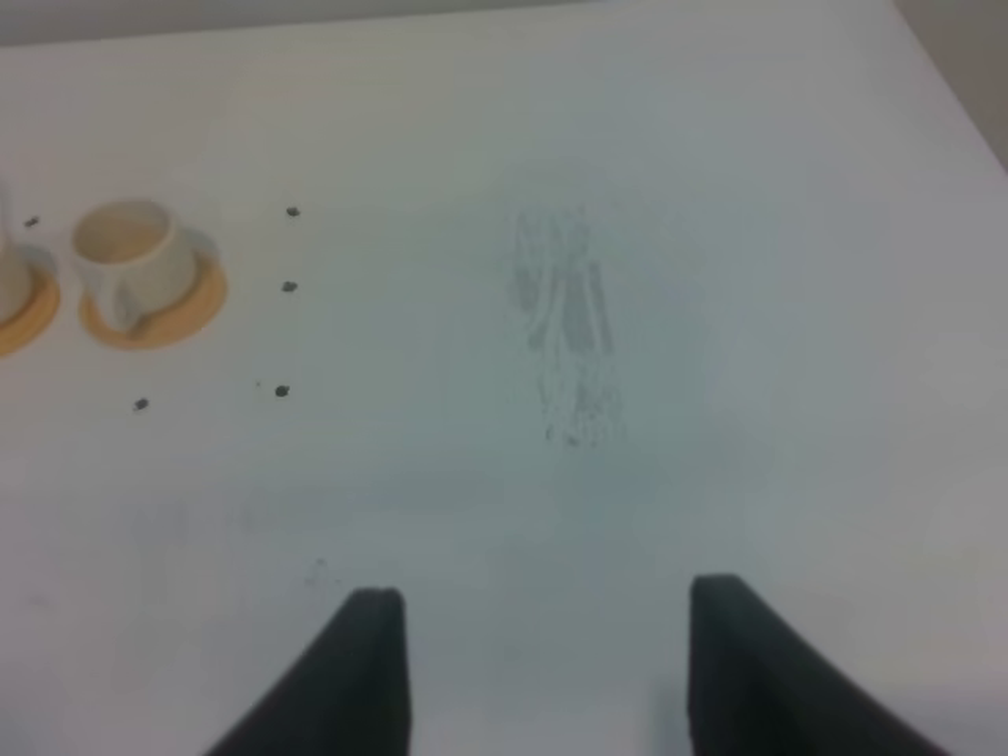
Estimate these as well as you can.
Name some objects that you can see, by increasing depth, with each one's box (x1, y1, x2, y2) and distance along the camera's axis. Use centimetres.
white mug: [72, 200, 197, 332], 45.4 cm
round cork coaster: [79, 255, 227, 350], 48.5 cm
round cork coaster: [0, 266, 60, 356], 48.9 cm

